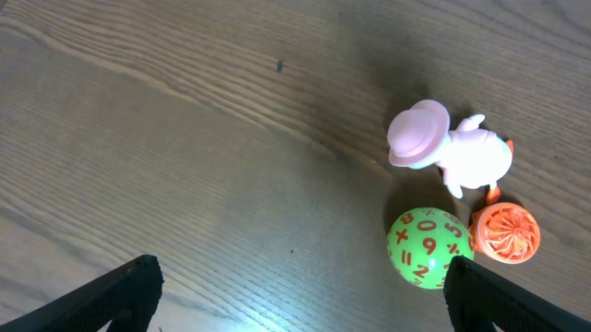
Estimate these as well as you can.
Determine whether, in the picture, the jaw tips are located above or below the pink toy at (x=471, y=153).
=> below
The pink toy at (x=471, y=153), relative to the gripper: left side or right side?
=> right
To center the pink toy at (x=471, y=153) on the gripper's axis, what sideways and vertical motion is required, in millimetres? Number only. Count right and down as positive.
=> [151, 31]
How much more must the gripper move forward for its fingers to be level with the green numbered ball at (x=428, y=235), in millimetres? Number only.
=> 109
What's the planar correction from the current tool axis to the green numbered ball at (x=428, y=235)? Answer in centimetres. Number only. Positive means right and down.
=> [10.0, 7.4]
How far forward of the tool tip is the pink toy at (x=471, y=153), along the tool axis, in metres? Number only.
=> 0.166
